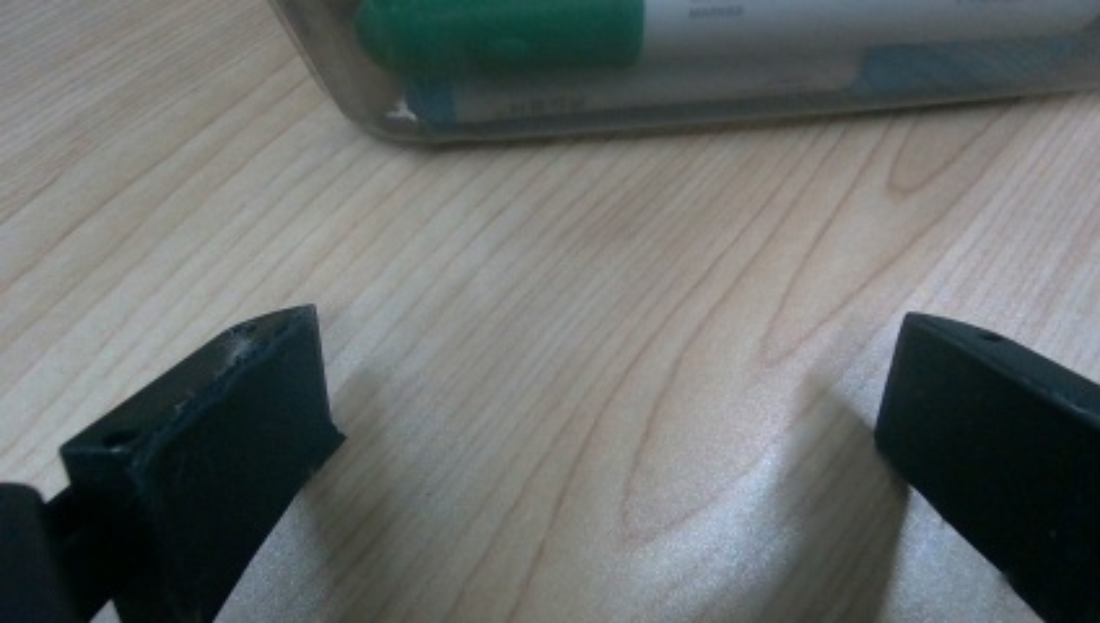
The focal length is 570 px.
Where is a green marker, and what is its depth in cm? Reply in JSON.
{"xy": [504, 29], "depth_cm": 9.5}
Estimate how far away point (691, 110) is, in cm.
11.7
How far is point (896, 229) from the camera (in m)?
0.117
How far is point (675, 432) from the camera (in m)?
0.099
